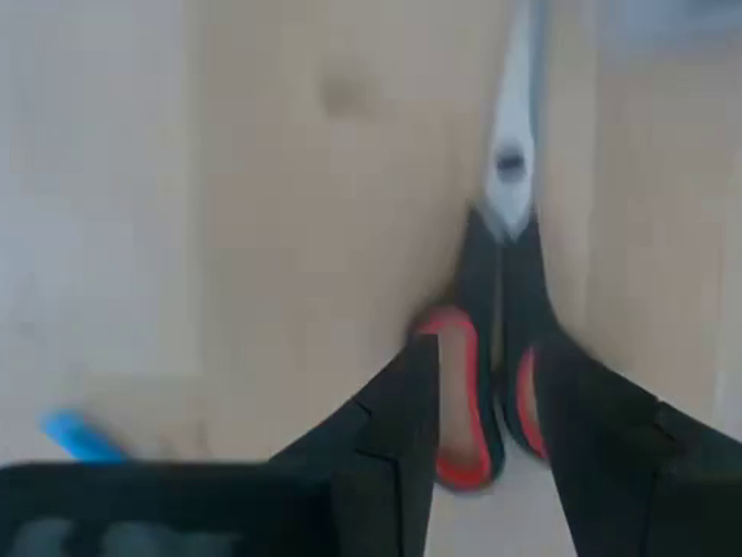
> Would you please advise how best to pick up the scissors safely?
By the handles, keeping the blades closed.
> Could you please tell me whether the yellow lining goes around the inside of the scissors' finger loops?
The lining inside the finger loops is red, not yellow.
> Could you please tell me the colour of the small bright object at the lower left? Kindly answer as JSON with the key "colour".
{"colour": "blue"}
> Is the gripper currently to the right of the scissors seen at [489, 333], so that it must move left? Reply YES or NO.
NO
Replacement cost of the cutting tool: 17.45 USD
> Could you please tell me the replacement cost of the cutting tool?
17.45 USD
